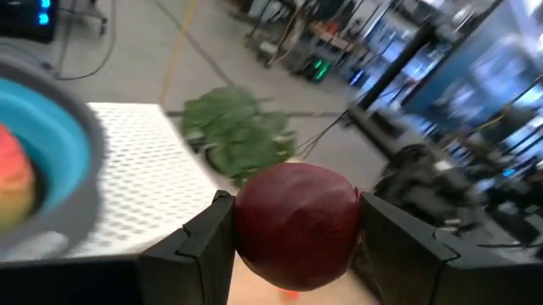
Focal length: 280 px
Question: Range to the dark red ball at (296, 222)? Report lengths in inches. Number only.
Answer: 3.5

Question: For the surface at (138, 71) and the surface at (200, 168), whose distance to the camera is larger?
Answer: surface at (138, 71)

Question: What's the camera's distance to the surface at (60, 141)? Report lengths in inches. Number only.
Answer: 9.2

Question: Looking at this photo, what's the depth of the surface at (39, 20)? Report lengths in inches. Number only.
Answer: 75.6

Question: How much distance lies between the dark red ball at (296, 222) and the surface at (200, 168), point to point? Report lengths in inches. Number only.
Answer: 12.4

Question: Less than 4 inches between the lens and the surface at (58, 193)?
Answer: No

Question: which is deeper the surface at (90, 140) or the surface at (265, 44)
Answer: surface at (265, 44)

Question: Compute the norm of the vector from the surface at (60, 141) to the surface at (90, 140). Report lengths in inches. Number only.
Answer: 1.3

